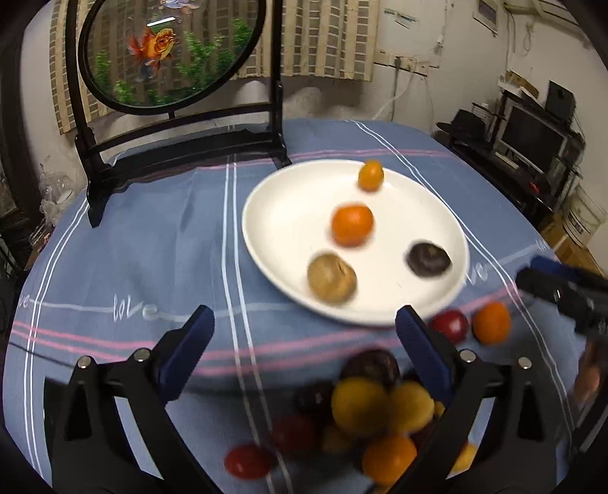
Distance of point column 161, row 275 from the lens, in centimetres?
21.3
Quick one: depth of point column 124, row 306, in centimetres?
17.0
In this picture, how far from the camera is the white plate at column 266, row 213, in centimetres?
26.5
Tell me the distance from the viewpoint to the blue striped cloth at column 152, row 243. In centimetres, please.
24.1
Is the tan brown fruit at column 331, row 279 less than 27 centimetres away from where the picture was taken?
Yes
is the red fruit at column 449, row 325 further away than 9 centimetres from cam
Yes
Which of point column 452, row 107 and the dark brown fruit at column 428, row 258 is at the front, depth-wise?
dark brown fruit at column 428, row 258
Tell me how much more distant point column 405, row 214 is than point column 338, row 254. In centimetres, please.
5.0
